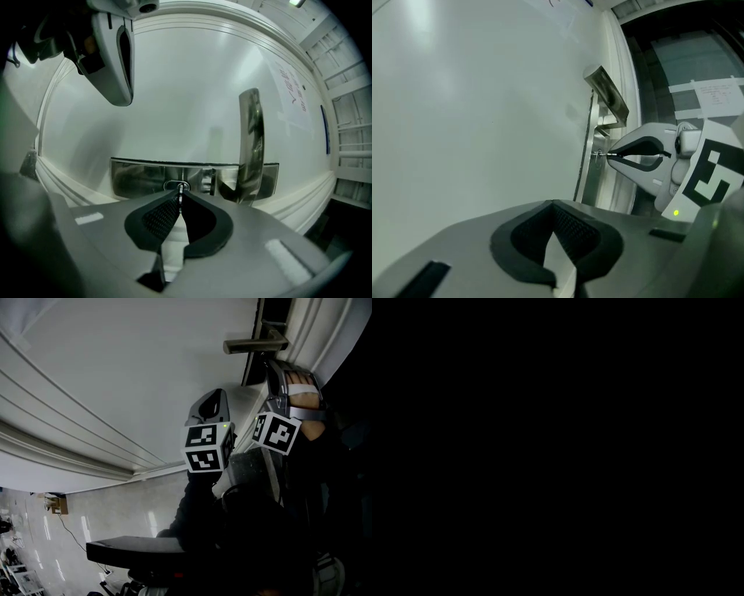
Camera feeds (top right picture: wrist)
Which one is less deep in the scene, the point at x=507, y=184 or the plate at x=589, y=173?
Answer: The point at x=507, y=184
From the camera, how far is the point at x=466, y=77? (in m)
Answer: 0.076 meters
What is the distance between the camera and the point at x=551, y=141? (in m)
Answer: 0.146 meters
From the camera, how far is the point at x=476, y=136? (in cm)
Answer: 8.8 centimeters
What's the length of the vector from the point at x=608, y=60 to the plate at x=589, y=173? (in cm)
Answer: 37.6 centimeters
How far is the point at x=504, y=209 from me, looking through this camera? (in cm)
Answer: 10.0 centimeters
